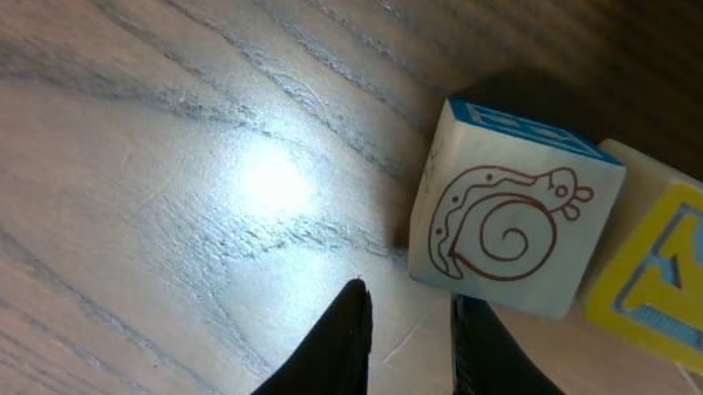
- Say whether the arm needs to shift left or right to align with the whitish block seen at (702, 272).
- right
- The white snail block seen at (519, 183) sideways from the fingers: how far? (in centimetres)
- right by 2.0 centimetres
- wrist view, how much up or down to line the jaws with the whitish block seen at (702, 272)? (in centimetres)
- up by 2.2 centimetres
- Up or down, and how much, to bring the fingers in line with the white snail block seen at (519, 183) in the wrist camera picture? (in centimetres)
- up by 3.6 centimetres
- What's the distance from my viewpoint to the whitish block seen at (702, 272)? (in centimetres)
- approx. 7.5 centimetres
